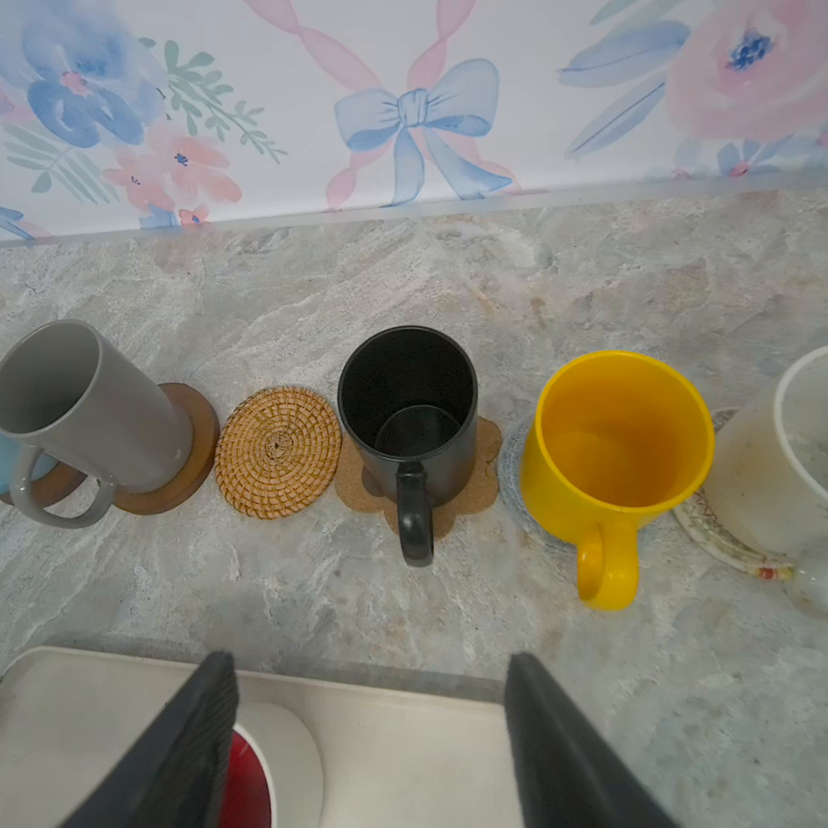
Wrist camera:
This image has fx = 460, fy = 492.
| range to the rattan coaster at pixel (277, 452) (centimeters) | 37.4 |
| the rattan coaster at pixel (277, 452) est. width (centimeters) | 10.4 |
